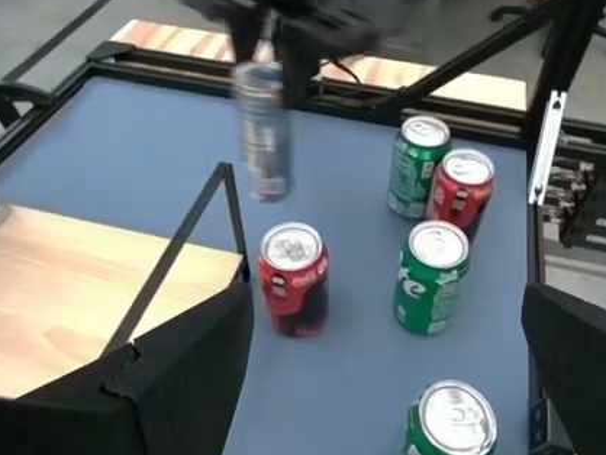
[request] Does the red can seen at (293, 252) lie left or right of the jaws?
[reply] left
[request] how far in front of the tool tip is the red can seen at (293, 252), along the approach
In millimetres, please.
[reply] approximately 289 millimetres
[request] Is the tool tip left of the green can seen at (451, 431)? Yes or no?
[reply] yes
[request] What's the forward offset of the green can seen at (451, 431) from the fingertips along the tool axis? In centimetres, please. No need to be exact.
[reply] approximately 16 centimetres
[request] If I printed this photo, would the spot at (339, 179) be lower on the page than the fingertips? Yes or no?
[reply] no
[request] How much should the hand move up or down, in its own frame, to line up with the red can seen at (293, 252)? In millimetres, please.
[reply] down 113 millimetres
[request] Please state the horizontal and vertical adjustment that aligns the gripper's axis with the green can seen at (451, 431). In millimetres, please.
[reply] right 65 millimetres, down 193 millimetres
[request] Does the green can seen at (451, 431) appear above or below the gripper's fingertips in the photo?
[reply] below
